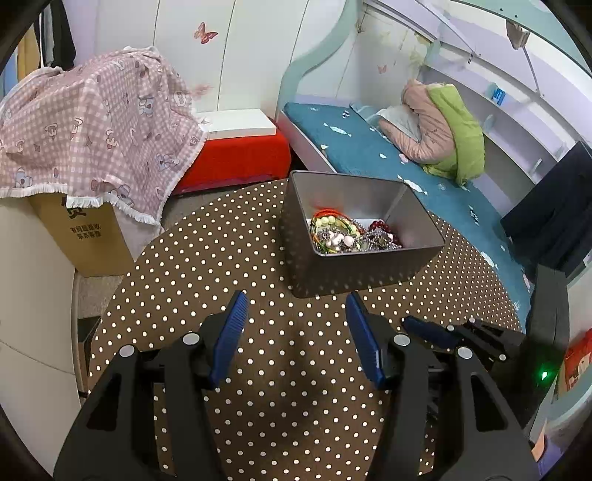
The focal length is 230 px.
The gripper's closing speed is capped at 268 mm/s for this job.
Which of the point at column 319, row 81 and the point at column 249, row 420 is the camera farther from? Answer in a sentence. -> It would be the point at column 319, row 81.
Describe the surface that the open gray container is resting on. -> A brown cloth with white polka dots
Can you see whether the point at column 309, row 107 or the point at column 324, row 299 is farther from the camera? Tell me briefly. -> The point at column 309, row 107.
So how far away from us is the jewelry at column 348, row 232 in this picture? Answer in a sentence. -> I'd estimate 249 mm.
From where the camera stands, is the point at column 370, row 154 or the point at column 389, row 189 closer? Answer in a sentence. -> The point at column 389, row 189 is closer.
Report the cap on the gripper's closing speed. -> The gripper's closing speed is capped at 268 mm/s.
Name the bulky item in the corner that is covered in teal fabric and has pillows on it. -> A bed
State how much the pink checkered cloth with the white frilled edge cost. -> Can't tell from the photo
